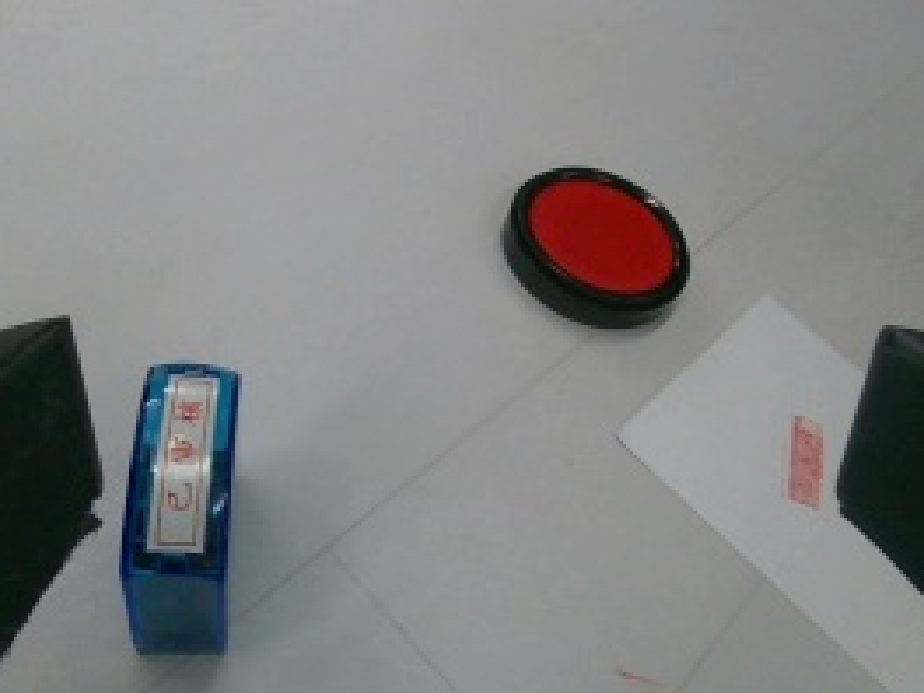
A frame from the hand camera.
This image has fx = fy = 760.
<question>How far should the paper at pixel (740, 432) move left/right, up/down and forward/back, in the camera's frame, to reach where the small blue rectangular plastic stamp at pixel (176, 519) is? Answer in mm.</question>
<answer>left by 154, then down by 14, then back by 117</answer>
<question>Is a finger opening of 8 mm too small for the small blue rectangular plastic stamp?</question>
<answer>yes</answer>
